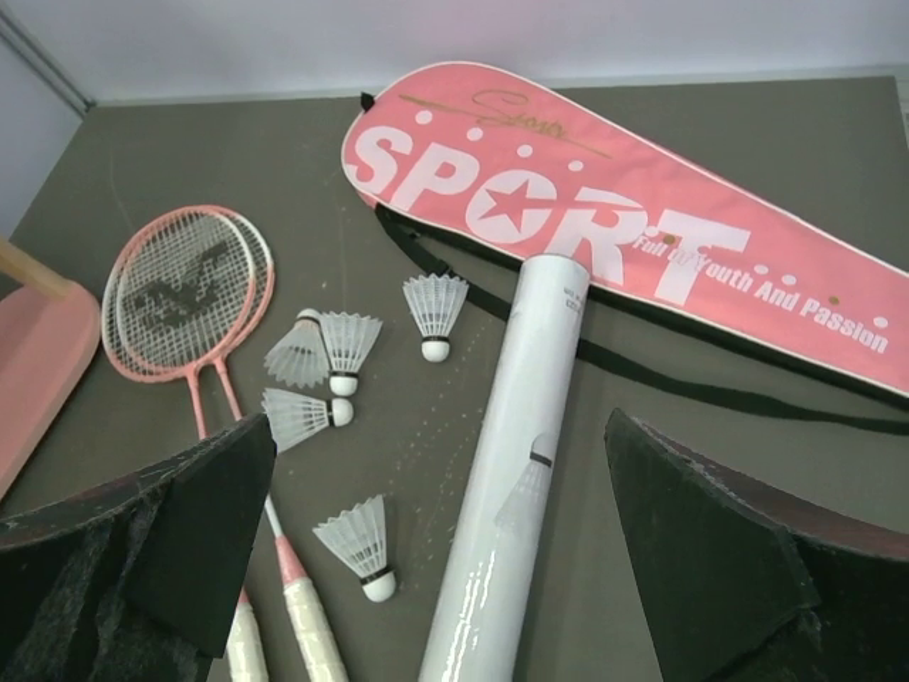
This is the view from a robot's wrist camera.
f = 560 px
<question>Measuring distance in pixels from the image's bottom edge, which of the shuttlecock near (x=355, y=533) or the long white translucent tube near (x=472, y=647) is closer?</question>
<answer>the long white translucent tube</answer>
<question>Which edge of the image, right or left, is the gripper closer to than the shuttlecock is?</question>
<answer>right</answer>
